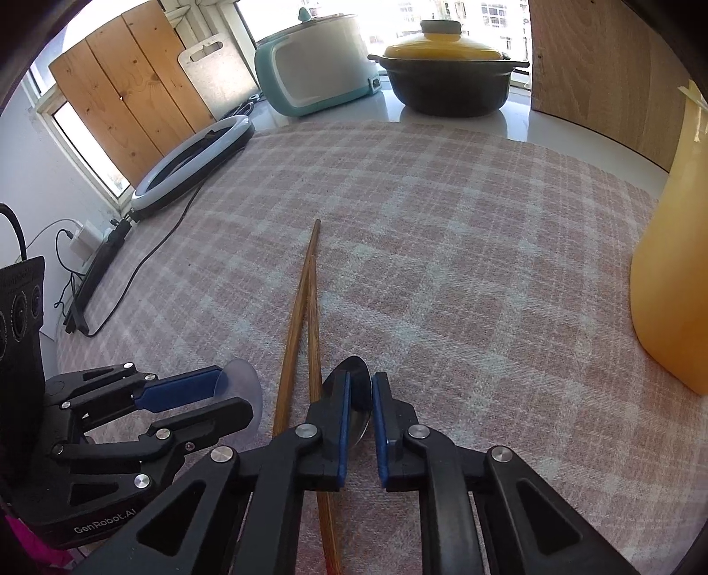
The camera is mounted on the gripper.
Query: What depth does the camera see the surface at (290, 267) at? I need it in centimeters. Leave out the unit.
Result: 18.0
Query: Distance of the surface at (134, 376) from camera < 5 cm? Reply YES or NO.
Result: NO
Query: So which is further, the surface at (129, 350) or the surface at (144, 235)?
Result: surface at (144, 235)
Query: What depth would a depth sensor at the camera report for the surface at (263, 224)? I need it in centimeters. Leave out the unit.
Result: 21.4
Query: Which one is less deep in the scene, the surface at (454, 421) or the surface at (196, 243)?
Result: surface at (454, 421)
